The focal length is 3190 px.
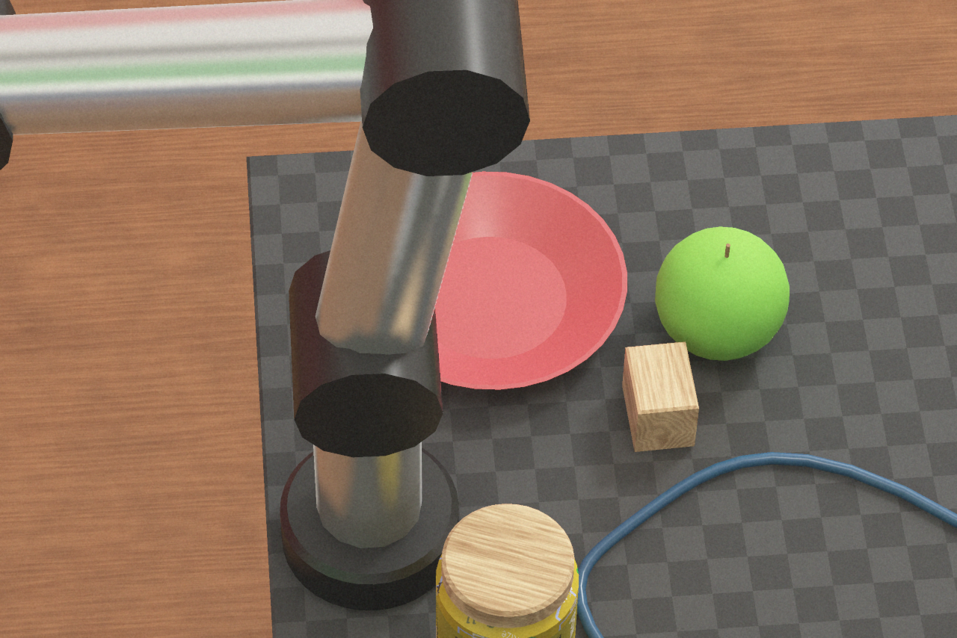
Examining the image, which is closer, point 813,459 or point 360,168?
point 360,168

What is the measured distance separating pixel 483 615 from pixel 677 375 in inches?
9.20

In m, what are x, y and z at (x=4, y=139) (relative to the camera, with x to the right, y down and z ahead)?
(-0.222, -0.084, 1.494)

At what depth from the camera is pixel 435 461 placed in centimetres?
174.9

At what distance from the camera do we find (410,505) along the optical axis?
5.584 ft

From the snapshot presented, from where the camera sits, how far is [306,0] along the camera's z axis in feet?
4.750

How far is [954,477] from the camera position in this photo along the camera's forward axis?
178.7cm

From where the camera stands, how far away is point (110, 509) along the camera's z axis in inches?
110.99

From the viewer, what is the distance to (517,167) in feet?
6.284

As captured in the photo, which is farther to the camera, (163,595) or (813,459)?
(163,595)

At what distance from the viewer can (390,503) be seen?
1.684 metres

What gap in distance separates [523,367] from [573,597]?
217 millimetres

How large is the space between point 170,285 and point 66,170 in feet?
0.568

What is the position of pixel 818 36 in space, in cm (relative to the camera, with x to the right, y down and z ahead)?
(33.6, -27.9, 315.7)

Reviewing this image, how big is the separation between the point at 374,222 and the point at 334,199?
407 mm

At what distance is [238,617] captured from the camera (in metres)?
2.755

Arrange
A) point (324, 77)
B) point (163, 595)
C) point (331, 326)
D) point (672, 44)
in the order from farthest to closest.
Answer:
point (672, 44) > point (163, 595) > point (331, 326) > point (324, 77)
